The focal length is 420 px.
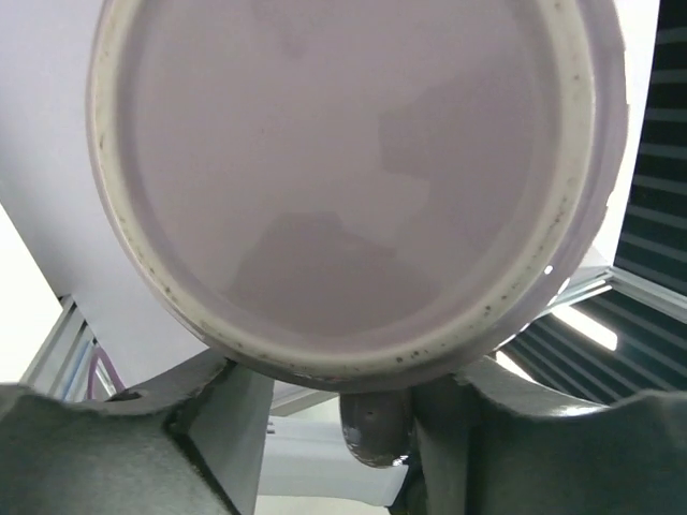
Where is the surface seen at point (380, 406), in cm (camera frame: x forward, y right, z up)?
(10.6, 0.9, -3.6)

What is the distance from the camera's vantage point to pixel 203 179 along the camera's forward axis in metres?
0.084

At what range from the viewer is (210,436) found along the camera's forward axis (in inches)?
2.69

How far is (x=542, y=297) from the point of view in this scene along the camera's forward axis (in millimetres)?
75

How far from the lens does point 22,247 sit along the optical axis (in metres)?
0.466

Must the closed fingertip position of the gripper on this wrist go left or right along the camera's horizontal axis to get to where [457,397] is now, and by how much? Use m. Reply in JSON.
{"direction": "right", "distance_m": 0.020}

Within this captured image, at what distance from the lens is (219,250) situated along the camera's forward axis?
86mm

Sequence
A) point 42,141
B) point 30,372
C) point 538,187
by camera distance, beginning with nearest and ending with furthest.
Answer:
1. point 538,187
2. point 30,372
3. point 42,141

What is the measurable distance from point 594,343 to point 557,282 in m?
2.680

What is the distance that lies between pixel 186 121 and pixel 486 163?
0.058 m

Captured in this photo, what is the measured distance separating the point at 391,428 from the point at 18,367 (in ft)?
1.413

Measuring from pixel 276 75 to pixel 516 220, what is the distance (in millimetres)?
51

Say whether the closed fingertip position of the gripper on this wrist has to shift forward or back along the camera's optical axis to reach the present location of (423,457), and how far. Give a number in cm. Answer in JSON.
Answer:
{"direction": "back", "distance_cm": 4.4}

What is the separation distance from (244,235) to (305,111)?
0.027m

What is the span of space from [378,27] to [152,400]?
73mm

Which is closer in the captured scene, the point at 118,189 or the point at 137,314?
the point at 118,189

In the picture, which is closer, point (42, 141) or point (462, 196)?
point (462, 196)

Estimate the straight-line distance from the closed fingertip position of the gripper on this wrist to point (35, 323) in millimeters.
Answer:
447

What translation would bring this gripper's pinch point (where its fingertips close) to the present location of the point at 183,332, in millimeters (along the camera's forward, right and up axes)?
(483, -243, -88)

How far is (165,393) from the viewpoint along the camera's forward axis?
0.072m

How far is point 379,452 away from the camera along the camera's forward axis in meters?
0.110

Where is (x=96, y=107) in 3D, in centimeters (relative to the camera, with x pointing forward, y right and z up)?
(8.3, -4.9, 3.1)

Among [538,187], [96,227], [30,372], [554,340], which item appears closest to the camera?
[538,187]

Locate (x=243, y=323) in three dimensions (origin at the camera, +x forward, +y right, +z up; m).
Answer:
(0.085, -0.020, -0.012)

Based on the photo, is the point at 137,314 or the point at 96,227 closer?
the point at 96,227

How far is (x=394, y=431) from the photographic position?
107 millimetres

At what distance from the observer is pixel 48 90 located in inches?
18.46
